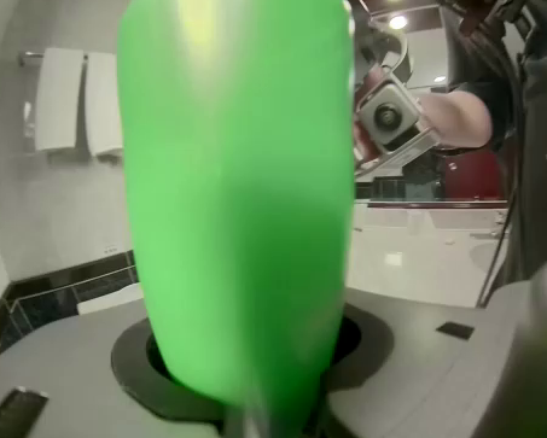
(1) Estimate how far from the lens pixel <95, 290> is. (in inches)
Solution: 19.1 inches
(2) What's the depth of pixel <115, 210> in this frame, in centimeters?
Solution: 53.0 centimeters
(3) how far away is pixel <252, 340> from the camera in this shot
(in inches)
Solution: 2.0 inches
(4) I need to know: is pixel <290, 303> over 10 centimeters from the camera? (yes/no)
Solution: no
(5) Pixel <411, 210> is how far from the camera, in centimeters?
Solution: 84.7 centimeters
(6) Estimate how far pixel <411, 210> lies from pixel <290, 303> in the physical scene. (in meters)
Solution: 1.065 meters
